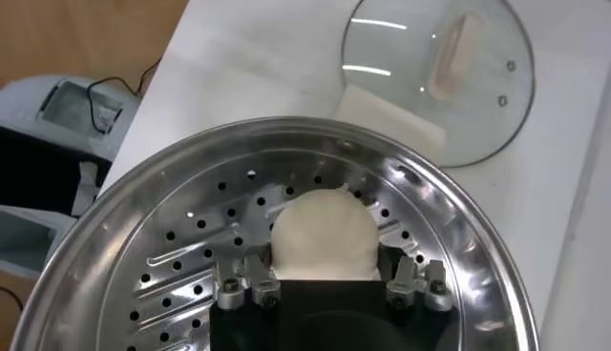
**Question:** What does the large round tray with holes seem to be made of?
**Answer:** It seems to be made of shiny metal.

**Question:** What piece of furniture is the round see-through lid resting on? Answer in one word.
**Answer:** Table

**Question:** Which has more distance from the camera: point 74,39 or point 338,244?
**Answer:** Point 74,39

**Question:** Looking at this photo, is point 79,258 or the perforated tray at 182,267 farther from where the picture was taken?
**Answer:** The perforated tray at 182,267

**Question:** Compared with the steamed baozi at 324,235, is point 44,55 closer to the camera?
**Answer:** No

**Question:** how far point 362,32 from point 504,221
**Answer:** About 325mm

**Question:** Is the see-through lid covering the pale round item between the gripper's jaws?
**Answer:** No, it's off to the side.

